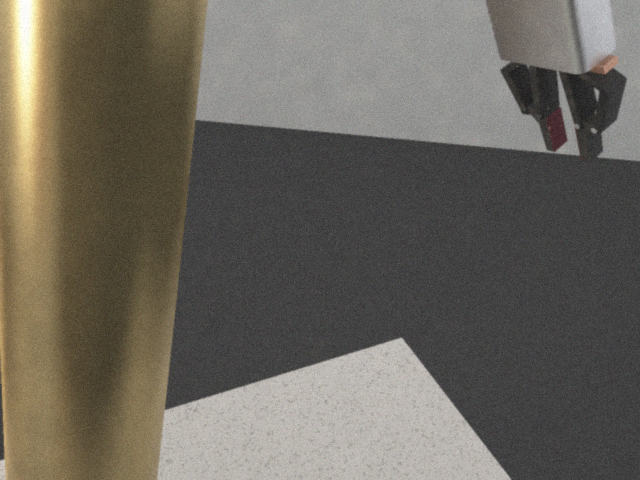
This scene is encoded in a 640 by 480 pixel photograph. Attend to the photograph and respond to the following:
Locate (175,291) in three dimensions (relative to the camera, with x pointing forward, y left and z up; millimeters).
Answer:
(325, 67, -24)

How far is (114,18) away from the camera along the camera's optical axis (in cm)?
23.6

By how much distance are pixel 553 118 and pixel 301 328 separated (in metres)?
1.616

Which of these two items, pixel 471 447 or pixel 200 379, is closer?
pixel 471 447

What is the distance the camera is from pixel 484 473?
727 millimetres

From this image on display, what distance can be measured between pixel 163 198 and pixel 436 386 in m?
0.604

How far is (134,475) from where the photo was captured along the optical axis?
356 millimetres

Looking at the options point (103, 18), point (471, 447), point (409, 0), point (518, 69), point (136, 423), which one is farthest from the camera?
point (409, 0)

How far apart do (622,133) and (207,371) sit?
2048 mm

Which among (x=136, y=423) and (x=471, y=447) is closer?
(x=136, y=423)

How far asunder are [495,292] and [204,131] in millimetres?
1513

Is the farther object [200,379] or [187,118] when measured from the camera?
[200,379]

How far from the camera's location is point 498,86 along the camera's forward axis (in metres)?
2.924

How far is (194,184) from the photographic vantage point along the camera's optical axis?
9.042 ft

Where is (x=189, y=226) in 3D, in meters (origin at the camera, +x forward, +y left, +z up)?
(2.524, 0.467, 0.048)

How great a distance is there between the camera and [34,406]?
1.041 feet

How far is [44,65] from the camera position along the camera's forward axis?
0.242 meters

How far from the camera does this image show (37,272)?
0.282 m

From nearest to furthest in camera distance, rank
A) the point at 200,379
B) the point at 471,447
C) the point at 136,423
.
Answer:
the point at 136,423
the point at 471,447
the point at 200,379

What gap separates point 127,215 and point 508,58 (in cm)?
35.3

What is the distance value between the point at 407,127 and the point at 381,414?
7.946ft

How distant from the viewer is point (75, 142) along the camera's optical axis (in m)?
0.254

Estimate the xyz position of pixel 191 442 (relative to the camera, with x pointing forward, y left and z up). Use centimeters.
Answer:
(74.7, 13.6, -21.4)
